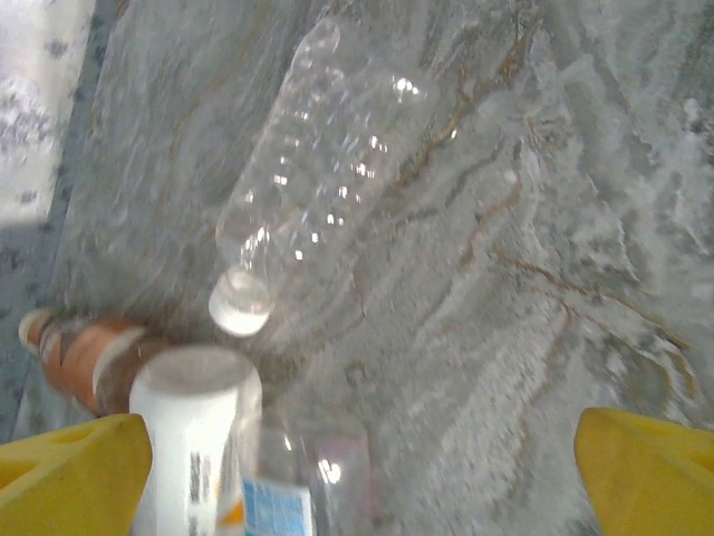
(1) From the camera, how far is the surface at 478,333? A rough figure will do.
Solution: About 196 mm from the camera.
(2) Please report the distance between the lens and the surface at 12,195. A rough figure will do.
Solution: Close to 329 mm.
(3) Order the surface at 338,271 and the surface at 13,169 by distance to the camera: which is closest?
Solution: The surface at 338,271, I think.
